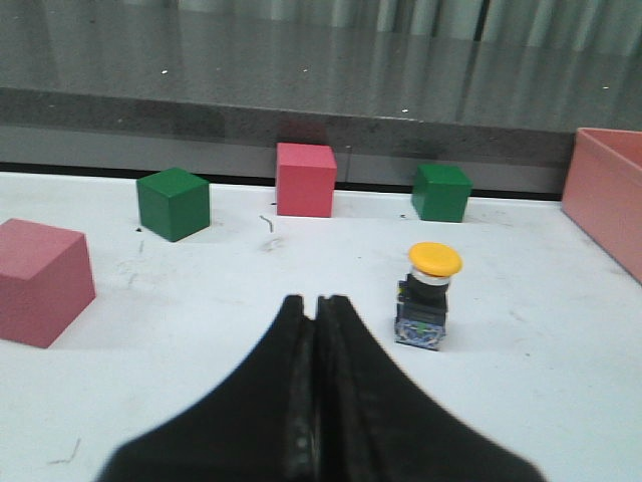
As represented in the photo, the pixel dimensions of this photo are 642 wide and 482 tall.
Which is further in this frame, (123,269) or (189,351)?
(123,269)

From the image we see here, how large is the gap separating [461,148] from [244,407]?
555 millimetres

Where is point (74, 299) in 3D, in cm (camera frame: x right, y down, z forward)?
(-17.8, 5.8, 35.6)

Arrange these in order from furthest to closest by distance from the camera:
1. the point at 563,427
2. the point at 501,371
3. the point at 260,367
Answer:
1. the point at 501,371
2. the point at 563,427
3. the point at 260,367

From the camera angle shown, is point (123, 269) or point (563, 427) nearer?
point (563, 427)

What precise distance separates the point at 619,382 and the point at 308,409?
14.83 inches

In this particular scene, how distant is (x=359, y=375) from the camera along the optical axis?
79mm

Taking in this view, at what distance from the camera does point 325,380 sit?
0.096 metres

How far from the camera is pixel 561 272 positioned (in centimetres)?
48.8

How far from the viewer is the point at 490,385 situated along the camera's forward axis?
34.9 centimetres

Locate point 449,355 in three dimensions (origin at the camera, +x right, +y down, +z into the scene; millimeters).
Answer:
(96, 103, 372)

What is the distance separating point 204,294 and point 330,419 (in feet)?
1.079

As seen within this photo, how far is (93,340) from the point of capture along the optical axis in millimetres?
345

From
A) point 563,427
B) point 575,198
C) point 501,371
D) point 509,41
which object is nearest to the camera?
point 563,427

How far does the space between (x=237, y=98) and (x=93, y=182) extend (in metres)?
0.182

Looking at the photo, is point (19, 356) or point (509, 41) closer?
point (19, 356)

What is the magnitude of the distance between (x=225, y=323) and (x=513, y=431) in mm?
211

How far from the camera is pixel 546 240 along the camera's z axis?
0.541 meters

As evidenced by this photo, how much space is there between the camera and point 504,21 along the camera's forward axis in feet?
3.791

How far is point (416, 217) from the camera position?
55.8cm

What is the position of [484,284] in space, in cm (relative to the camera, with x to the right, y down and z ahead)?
(15.0, 6.1, 45.8)

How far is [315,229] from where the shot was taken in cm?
50.9

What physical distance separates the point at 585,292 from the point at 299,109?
0.342 metres
